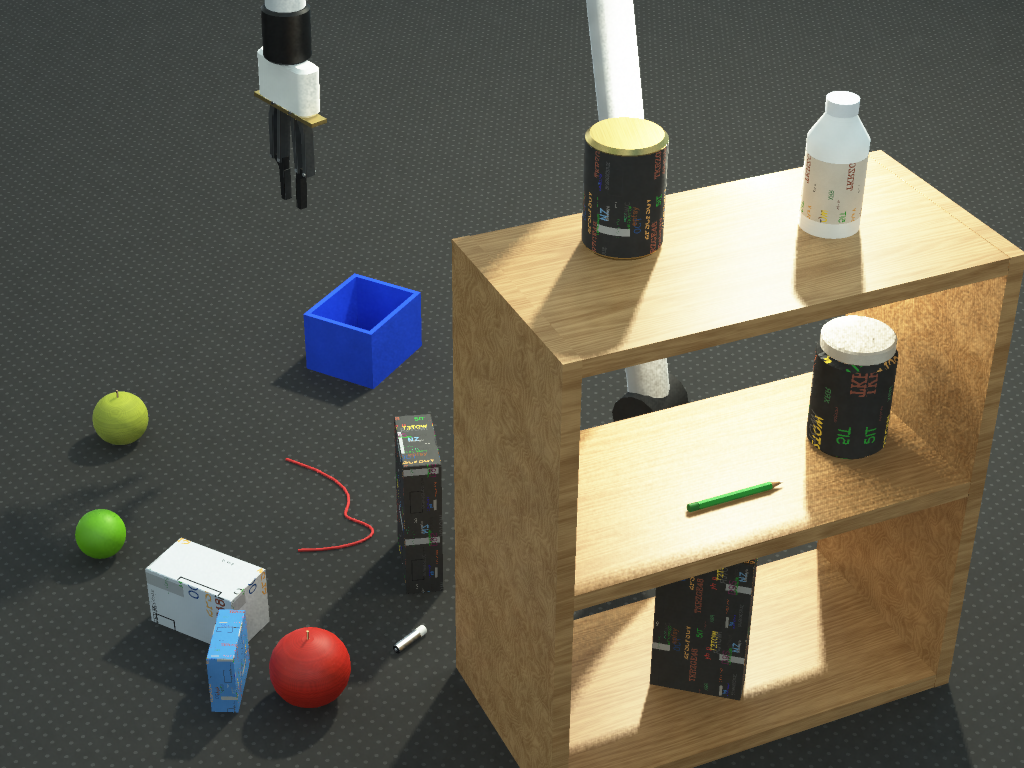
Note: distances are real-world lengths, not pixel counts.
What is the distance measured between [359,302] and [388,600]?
0.584 m

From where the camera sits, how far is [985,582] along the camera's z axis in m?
2.098

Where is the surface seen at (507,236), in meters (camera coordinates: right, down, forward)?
(-0.004, -0.135, 1.695)

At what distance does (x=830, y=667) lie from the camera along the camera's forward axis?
6.394ft

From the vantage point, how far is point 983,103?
3.194m

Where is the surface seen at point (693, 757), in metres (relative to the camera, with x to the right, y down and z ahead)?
(0.181, 0.372, 1.841)

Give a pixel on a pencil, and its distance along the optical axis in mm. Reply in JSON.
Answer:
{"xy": [731, 496], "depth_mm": 1771}

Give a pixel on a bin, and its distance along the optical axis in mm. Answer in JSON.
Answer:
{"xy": [359, 346], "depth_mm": 2397}

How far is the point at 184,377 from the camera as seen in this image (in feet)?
8.014

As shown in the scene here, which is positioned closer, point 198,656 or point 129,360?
point 198,656

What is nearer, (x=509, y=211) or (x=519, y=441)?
(x=519, y=441)

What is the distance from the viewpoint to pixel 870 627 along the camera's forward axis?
200.4 centimetres

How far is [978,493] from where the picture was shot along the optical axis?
5.966ft

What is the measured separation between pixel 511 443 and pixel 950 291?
454 millimetres

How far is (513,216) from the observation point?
2.831 meters

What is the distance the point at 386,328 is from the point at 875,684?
0.822m

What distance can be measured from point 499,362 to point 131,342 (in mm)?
1007

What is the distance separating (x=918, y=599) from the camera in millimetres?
1941
